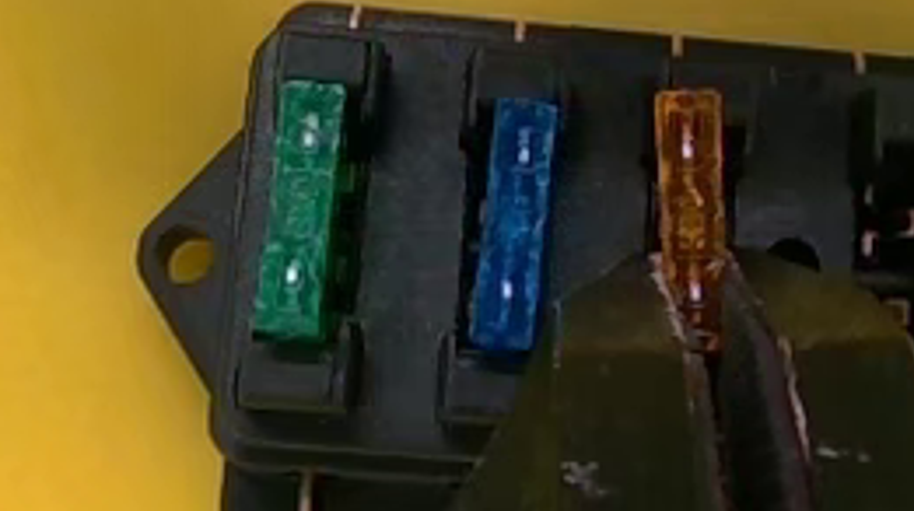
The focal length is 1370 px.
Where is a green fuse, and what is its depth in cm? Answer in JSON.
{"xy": [295, 239], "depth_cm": 11.3}
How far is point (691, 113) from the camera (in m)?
0.111
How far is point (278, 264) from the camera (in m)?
0.112
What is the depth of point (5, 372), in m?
0.129
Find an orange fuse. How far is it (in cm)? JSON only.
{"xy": [684, 145], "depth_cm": 11.0}
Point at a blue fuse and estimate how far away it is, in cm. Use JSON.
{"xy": [506, 225], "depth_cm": 11.6}
